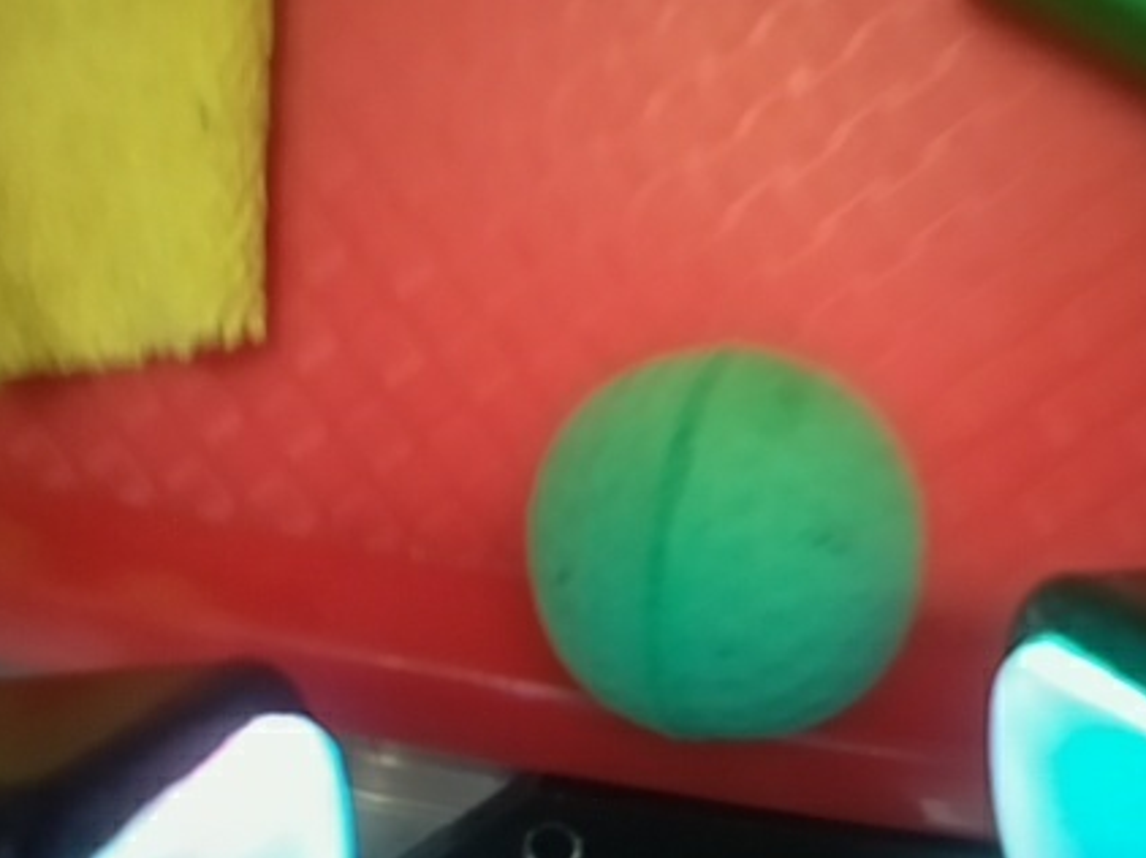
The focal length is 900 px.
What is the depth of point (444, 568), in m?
0.108
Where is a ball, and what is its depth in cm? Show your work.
Position in the image: (723, 541)
Edges: (725, 351), (725, 739)
Span in pixels = 739 - 351 = 388 px
Real span: about 3.6 cm
Depth = focal length * real span / span in pixels = 900 * 3.6 / 388 = 8.4 cm
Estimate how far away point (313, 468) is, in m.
0.110
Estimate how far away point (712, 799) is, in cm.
9.3
